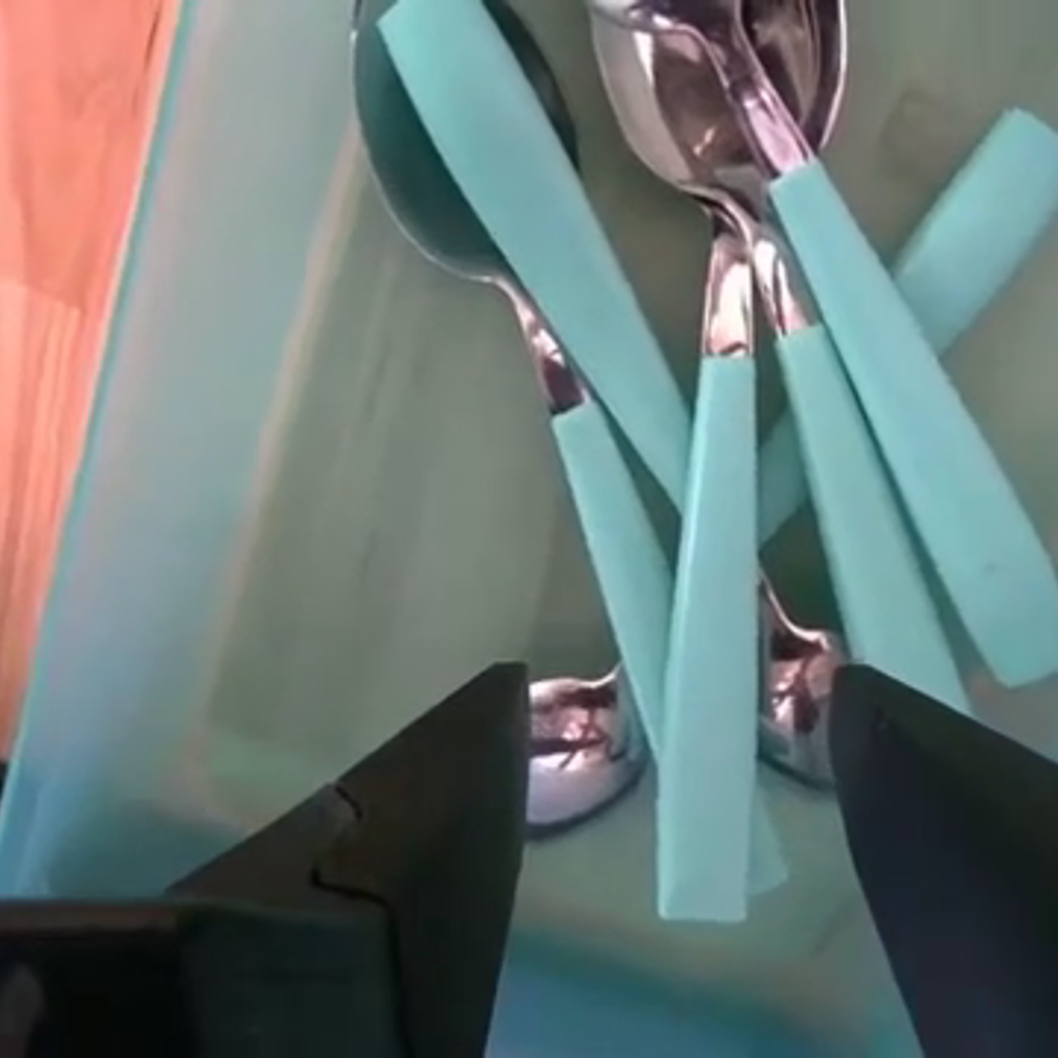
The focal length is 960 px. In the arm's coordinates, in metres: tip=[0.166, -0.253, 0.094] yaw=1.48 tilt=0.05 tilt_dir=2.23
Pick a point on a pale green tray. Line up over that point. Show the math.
Pale green tray: pixel (207, 468)
Where the gripper would land: (632, 501)
Offset right in the picture ≈ -0.091 m
Offset up in the picture ≈ 0.004 m
Picture right, in the arm's axes = (cos(yaw), sin(yaw)) = (cos(1.48), sin(1.48)) = (0.091, 0.996)
Picture up, in the arm's axes = (-sin(yaw), cos(yaw)) = (-0.996, 0.091)
Move = offset right × picture right + offset up × picture up = -0.091 × (0.091, 0.996) + 0.004 × (-0.996, 0.091) = (-0.012, -0.090) m
Target = tip + move = (0.166, -0.253) + (-0.012, -0.090) = (0.154, -0.343) m
Length of the move = √((-0.012)² + (-0.090)²) = 0.091 m
Lined up before the move (within 0.02 m)? 0.091 ≥ 0.02, so no
